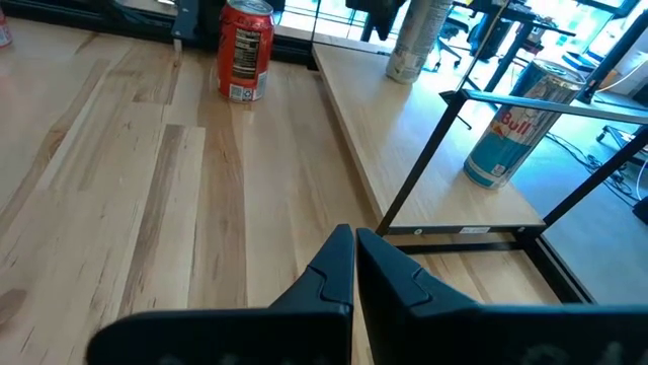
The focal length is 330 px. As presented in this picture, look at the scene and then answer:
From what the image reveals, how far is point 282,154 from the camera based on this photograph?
0.397 m

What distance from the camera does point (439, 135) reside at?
221mm

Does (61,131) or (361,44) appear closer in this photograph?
(61,131)

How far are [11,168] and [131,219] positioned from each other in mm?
117

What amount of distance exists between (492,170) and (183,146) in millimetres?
343

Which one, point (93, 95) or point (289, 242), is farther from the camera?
point (93, 95)

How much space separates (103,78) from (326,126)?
29.4 cm

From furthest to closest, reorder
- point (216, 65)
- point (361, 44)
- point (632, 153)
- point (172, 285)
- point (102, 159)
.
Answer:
point (361, 44)
point (216, 65)
point (102, 159)
point (632, 153)
point (172, 285)

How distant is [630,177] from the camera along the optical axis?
8.620 feet

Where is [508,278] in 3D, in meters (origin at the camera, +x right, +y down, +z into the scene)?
(0.189, 0.100, 0.345)

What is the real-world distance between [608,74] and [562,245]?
9.945 feet

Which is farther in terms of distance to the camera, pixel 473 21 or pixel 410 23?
pixel 473 21

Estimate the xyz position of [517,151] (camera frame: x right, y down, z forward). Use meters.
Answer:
(0.196, -0.033, 0.341)

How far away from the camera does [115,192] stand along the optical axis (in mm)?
297

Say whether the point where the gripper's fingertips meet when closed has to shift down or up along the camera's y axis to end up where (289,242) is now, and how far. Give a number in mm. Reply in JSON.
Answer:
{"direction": "down", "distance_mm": 37}

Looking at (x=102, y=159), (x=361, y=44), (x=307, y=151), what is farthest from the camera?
(x=361, y=44)

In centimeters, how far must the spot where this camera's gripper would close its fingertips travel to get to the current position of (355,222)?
23.9

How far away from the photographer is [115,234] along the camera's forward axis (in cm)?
26.6

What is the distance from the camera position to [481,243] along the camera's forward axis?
37.2 cm

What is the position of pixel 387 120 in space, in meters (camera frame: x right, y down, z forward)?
(0.075, -0.083, 0.433)

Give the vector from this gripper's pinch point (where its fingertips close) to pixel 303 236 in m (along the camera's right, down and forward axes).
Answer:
(-0.036, 0.033, 0.206)

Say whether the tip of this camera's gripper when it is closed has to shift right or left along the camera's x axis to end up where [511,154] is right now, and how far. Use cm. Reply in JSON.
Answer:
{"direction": "right", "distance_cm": 18.1}

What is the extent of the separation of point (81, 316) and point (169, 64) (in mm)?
380

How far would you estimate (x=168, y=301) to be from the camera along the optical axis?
24.0 cm

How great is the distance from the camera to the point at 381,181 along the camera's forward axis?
0.336 meters

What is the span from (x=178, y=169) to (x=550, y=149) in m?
3.038

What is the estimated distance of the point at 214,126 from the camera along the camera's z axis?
402 mm
